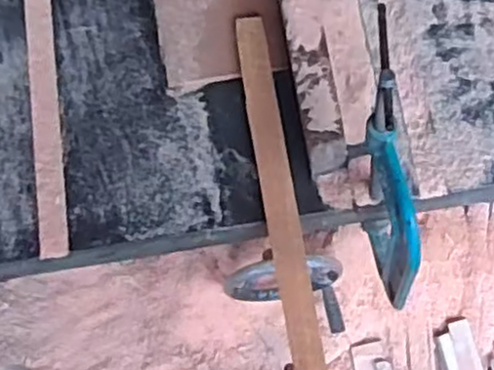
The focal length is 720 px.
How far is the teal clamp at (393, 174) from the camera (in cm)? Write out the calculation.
Opposite edges: (377, 8), (418, 273)
Actual size ≈ 21.2 cm
Apparent size = √((418 - 377)² + (273 - 8)²) = 268 px
Depth = focal length · actual size / apparent size = 720 · 21.2 / 268 = 57.0 cm
